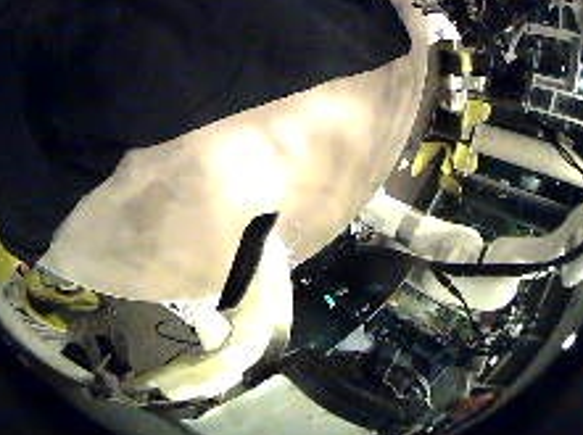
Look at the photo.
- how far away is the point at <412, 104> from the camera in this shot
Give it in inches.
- It's 14.1 inches away.
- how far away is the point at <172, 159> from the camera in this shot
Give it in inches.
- Its depth is about 6.4 inches.
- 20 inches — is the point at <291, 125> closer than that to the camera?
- yep
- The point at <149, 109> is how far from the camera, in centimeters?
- About 10.9 centimeters.
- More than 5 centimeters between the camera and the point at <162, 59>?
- yep
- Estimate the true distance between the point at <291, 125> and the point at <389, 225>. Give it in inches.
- Roughly 15.2 inches in a straight line.
